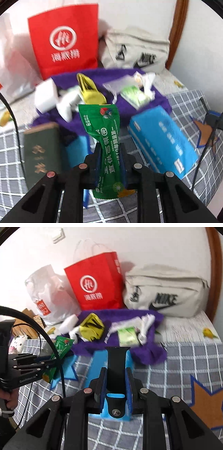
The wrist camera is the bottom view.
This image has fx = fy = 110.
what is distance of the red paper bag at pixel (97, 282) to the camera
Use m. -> The camera is 0.382 meters from the red paper bag at pixel (97, 282).
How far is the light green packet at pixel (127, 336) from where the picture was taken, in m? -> Roughly 0.303 meters.
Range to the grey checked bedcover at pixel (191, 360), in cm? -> Maybe 22.8 centimeters.
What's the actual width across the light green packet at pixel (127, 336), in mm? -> The light green packet at pixel (127, 336): about 55 millimeters.
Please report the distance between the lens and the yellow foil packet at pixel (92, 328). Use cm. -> 34.5 centimeters or so.
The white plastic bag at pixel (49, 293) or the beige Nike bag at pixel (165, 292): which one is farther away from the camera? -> The white plastic bag, it's more distant.
